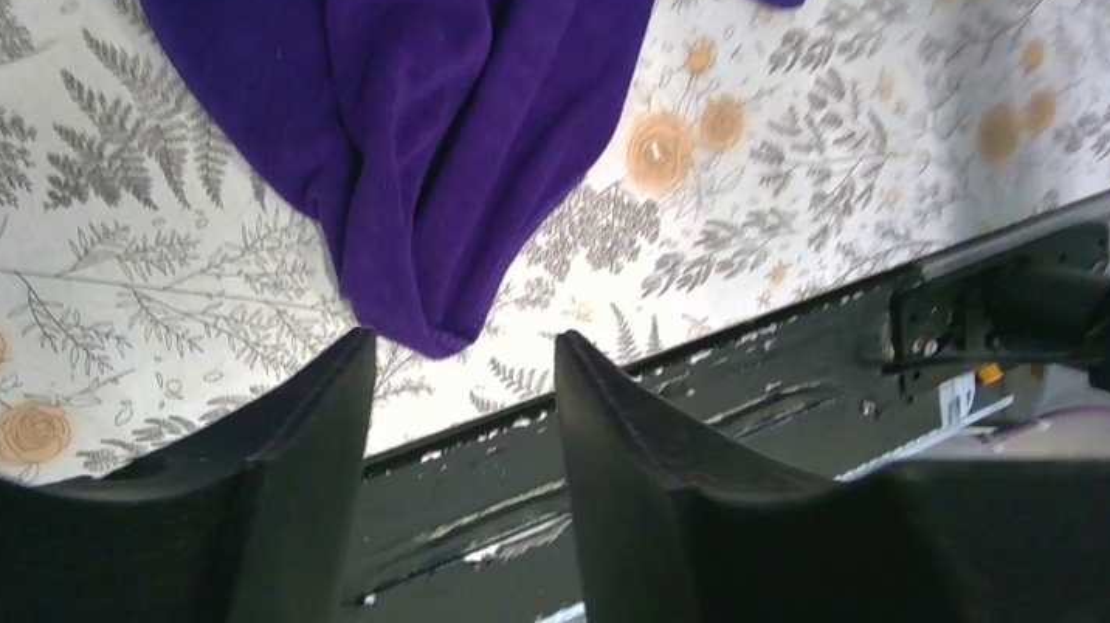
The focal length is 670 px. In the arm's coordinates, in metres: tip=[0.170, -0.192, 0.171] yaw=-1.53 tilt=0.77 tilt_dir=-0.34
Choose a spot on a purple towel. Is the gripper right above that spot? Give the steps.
Purple towel: pixel (397, 19)
Spot straight below the gripper: (354, 251)
Offset right in the image ~ 0.019 m
Offset up in the image ~ 0.094 m
Image right, in the arm's axes = (cos(yaw), sin(yaw)) = (cos(-1.53), sin(-1.53)) = (0.041, -0.999)
Image up, in the arm's axes = (-sin(yaw), cos(yaw)) = (0.999, 0.041)
Move = offset right * image right + offset up * image up = 0.019 * (0.041, -0.999) + 0.094 * (0.999, 0.041) = (0.095, -0.015) m
Goal = tip + move = (0.170, -0.192) + (0.095, -0.015) = (0.265, -0.207) m
Distance to move = sqrt(0.095**2 + (-0.015)**2) = 0.096 m
Lined up (within 0.02 m)? 0.096 >= 0.02, so no
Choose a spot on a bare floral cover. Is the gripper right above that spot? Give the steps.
Bare floral cover: pixel (78, 290)
Spot straight below the gripper: (354, 251)
Offset right in the image ~ -0.110 m
Offset up in the image ~ -0.015 m
Image right, in the arm's axes = (cos(yaw), sin(yaw)) = (cos(-1.53), sin(-1.53)) = (0.041, -0.999)
Image up, in the arm's axes = (-sin(yaw), cos(yaw)) = (0.999, 0.041)
Move = offset right * image right + offset up * image up = -0.110 * (0.041, -0.999) + (-0.015) * (0.999, 0.041) = (-0.019, 0.109) m
Goal = tip + move = (0.170, -0.192) + (-0.019, 0.109) = (0.151, -0.083) m
Distance to move = sqrt((-0.019)**2 + 0.109**2) = 0.111 m
Lined up (within 0.02 m)? 0.111 >= 0.02, so no
